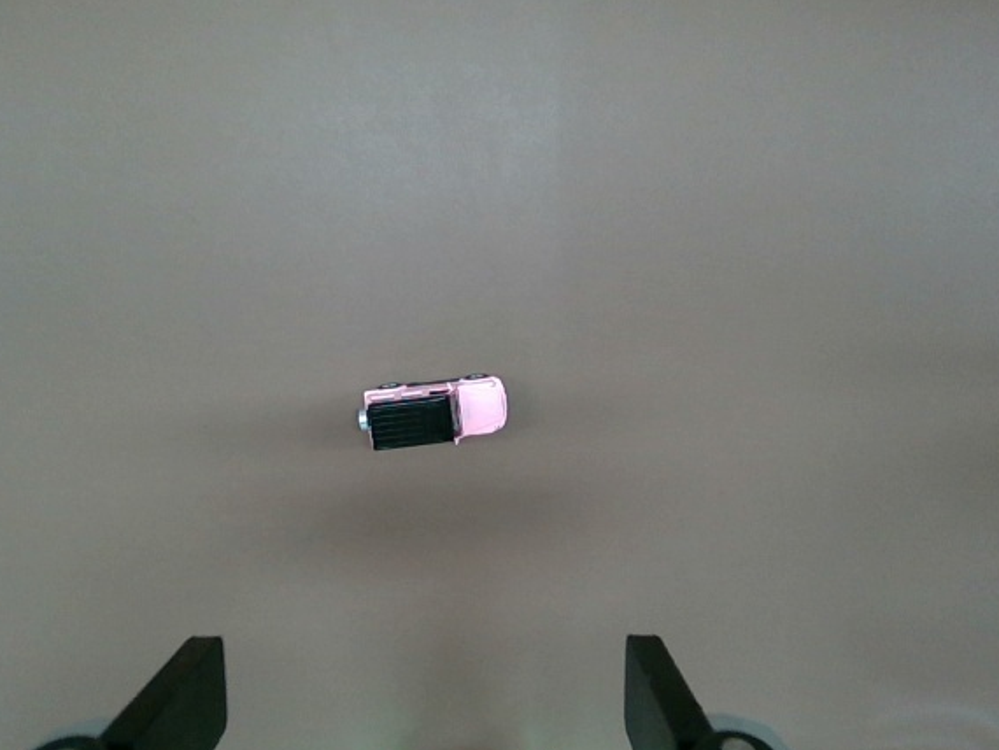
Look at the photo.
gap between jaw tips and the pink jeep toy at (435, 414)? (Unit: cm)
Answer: roughly 42.4 cm
